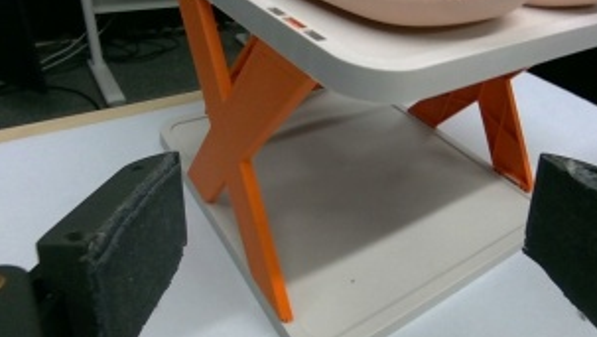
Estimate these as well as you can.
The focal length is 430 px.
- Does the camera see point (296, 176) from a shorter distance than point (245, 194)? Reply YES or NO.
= NO
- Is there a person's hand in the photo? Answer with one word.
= No
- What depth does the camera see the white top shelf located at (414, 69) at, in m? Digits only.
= 0.130
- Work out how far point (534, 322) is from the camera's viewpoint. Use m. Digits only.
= 0.265
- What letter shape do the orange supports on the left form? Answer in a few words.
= An X shape
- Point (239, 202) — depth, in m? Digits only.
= 0.244
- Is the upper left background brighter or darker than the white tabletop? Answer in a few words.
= Darker than the tabletop
